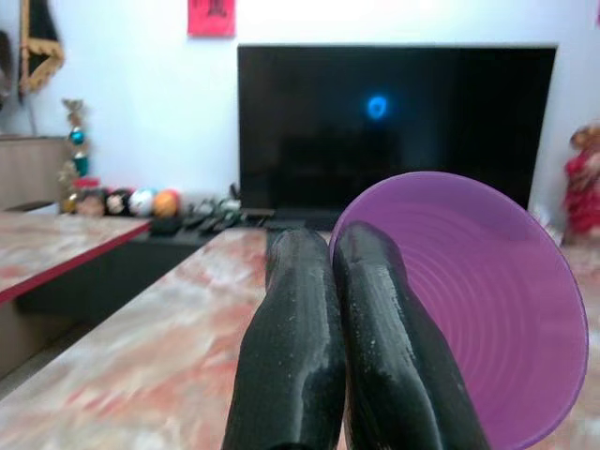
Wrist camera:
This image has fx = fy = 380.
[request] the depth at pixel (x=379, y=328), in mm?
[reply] Estimated at 62 millimetres.
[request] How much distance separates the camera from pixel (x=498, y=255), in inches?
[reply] Close to 4.9 inches.
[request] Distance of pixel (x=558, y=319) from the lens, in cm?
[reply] The depth is 10.9 centimetres.
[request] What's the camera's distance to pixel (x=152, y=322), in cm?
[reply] I'd estimate 49.0 centimetres.
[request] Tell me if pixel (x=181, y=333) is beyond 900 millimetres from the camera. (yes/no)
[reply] no
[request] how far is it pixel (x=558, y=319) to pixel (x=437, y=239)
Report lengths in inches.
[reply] I get 1.7 inches.
